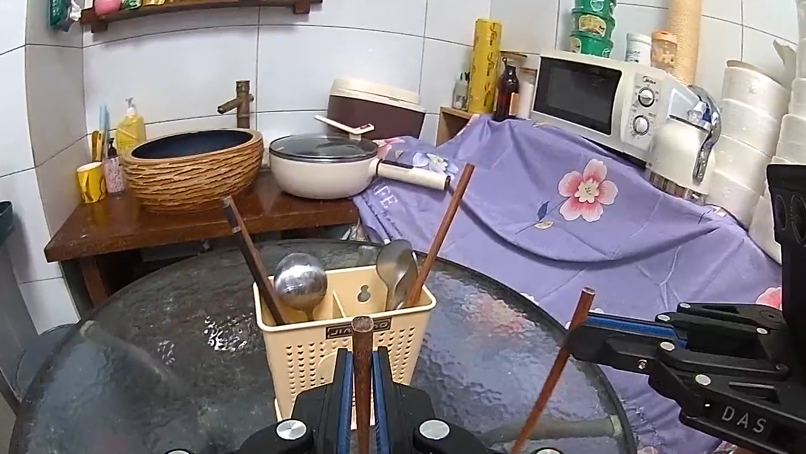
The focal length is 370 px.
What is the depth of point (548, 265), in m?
0.785
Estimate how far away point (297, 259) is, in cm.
32.5
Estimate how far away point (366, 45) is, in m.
1.134
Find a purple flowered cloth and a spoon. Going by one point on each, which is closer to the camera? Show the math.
Purple flowered cloth: pixel (557, 217), depth ≈ 82.4 cm
Spoon: pixel (299, 274), depth ≈ 32.0 cm
Compare the depths: 32.0 < 82.4
Closer: spoon
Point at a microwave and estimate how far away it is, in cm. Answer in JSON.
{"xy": [611, 102], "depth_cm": 74.8}
